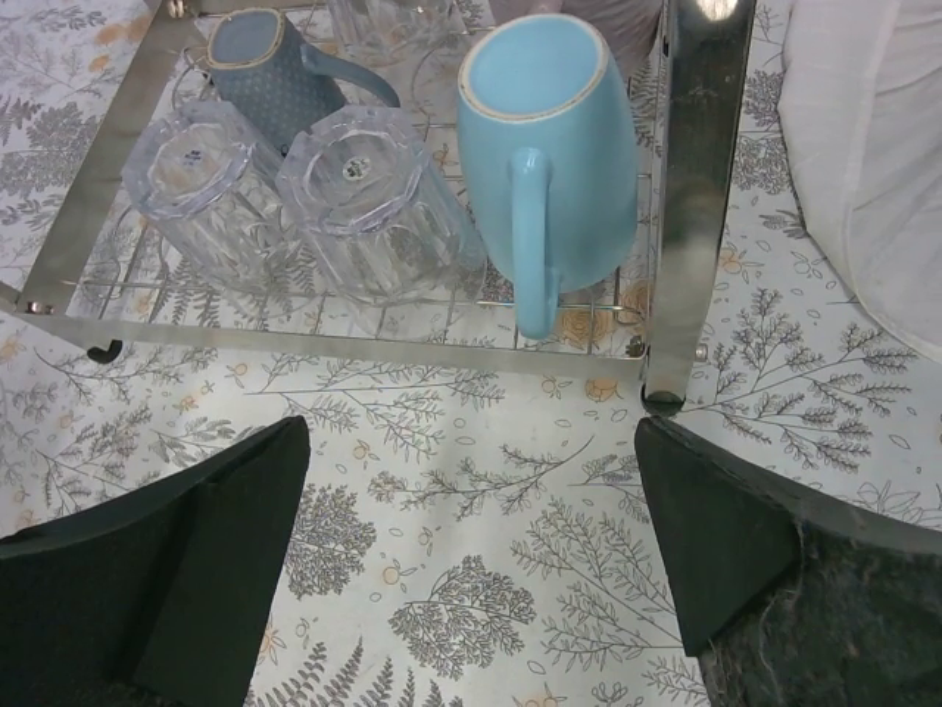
* **fingertip distance (the white cloth at pixel (x=861, y=89)):** 36cm
* **the grey-blue cup at pixel (x=275, y=77) left-right offset relative to the gripper:** Left: 10cm
* **the light blue mug at pixel (x=545, y=111) depth along approach from the fingertips:** 12cm
